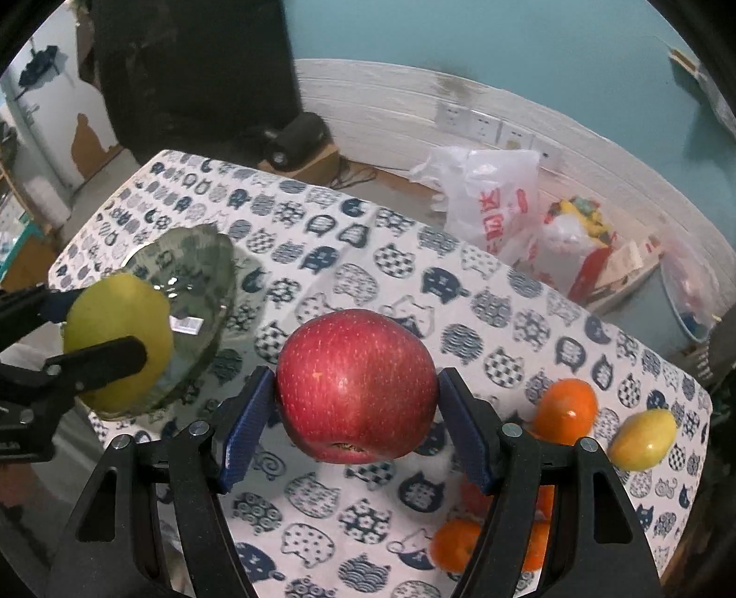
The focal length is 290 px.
Query: Distance of the spot at pixel 195,321 from camera < 60 cm?
Result: Yes.
Query: Given the red apple @ 357,385 and the white plastic bag @ 494,203, return the one closer to the camera.
Result: The red apple.
Query: Please report how much more distance separates the camera from the spot at pixel 301,262 than from the spot at pixel 381,423. (in centimeters)
Result: 19.6 cm.
Query: Taking depth into account, what's the distance between the spot at pixel 504,347 and the green fruit @ 118,312? (in centimeters)
Result: 29.1 cm.
Query: Looking at this photo, is the spot at pixel 504,347 or the green fruit @ 118,312 farther from where the picture was taken?
Result: The spot at pixel 504,347.
Query: What's the camera depth reading for the spot at pixel 174,310? (in centimeters)
Result: 28.7 cm.
